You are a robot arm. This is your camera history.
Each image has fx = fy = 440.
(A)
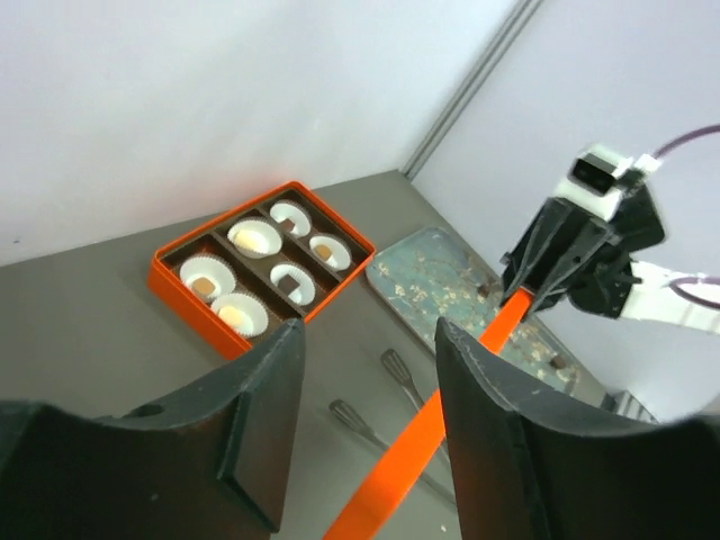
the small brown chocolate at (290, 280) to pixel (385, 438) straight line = 274 mm.
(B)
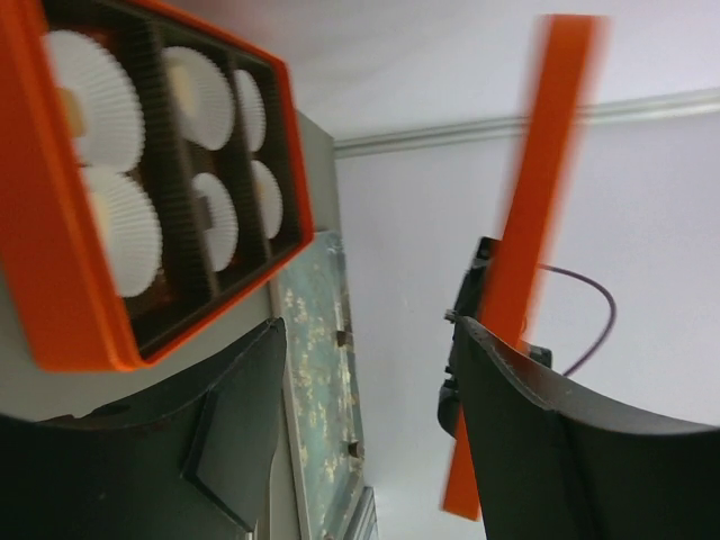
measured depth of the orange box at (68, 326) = 218 mm.
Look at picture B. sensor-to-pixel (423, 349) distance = 910 mm.
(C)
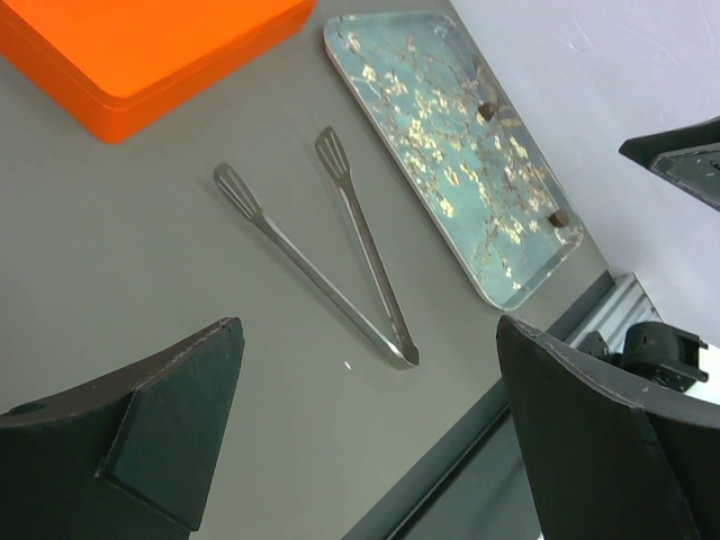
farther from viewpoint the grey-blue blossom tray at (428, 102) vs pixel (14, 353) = The grey-blue blossom tray at (428, 102).
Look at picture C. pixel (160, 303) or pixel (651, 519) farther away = Pixel (160, 303).
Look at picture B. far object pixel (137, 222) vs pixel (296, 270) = Pixel (296, 270).
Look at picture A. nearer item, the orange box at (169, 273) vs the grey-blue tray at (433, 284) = The orange box.
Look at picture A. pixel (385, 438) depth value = 619 mm.
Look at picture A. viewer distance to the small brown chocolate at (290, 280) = 691 mm.
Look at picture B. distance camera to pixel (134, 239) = 275 mm.
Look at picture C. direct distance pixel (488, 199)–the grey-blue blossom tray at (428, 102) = 166 mm.
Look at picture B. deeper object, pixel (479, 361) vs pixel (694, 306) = Pixel (694, 306).
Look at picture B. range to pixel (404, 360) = 919 mm.
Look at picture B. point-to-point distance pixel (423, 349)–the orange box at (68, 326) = 755 mm.
